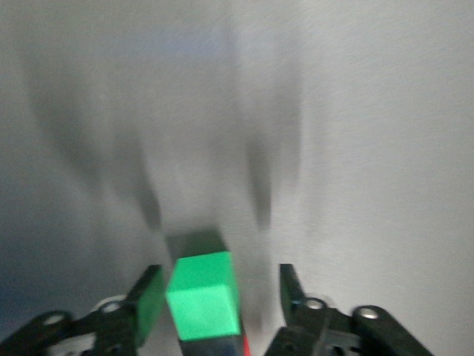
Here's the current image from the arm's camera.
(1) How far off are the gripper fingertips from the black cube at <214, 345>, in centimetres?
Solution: 2.8 cm.
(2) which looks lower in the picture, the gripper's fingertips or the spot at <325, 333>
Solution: The spot at <325, 333>.
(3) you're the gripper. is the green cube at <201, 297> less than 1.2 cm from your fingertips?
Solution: no
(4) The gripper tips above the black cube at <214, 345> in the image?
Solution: Yes.
